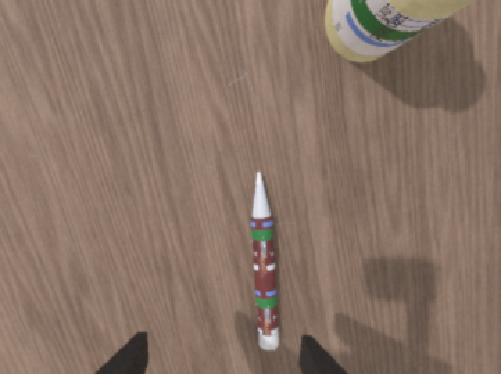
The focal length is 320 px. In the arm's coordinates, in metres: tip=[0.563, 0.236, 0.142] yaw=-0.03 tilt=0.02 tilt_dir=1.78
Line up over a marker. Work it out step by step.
Marker: at (264, 269)
Spot straight below the gripper: (226, 269)
Gap right in the picture ≈ 0.026 m
Gap up in the picture ≈ 0.007 m
Picture right, in the arm's axes = (cos(yaw), sin(yaw)) = (cos(-0.03), sin(-0.03)) = (1.000, -0.030)
Picture up, in the arm's axes = (-sin(yaw), cos(yaw)) = (0.030, 1.000)
Move = gap right × picture right + gap up × picture up = 0.026 × (1.000, -0.030) + 0.007 × (0.030, 1.000) = (0.026, 0.006) m
Target = tip + move = (0.563, 0.236) + (0.026, 0.006) = (0.589, 0.242) m
Length of the move = √(0.026² + 0.006²) = 0.027 m
Lined up before moving (within 0.02 m)? 0.027 ≥ 0.02, so no
